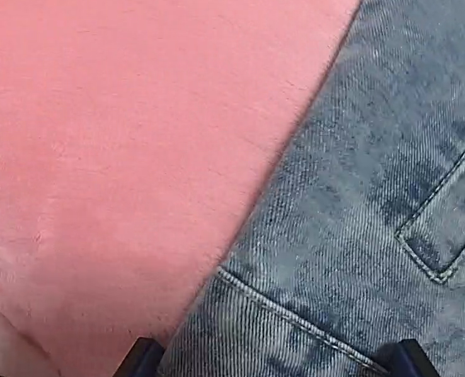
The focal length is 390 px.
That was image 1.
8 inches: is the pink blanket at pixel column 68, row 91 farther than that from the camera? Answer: no
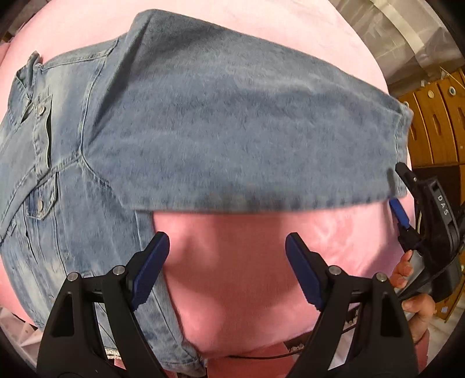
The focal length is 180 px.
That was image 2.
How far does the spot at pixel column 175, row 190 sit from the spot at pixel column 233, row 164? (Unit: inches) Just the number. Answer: 2.4
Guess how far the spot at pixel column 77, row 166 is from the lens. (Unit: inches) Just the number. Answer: 6.2
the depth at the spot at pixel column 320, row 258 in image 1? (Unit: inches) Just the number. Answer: 4.7
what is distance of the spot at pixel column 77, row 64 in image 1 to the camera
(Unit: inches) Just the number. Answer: 5.7
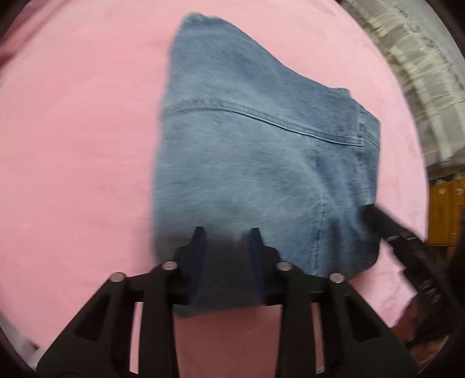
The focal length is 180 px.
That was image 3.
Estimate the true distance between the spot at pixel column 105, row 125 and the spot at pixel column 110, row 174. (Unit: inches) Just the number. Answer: 2.0
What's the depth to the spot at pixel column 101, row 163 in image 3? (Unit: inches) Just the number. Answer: 5.2
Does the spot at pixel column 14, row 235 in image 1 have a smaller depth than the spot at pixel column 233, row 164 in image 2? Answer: yes
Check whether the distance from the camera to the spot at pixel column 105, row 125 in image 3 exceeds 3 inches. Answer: yes
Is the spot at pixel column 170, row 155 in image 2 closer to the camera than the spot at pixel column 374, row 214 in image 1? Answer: no
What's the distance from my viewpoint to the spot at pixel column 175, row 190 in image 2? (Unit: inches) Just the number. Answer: 6.4
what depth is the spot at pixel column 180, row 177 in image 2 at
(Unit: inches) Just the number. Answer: 6.4
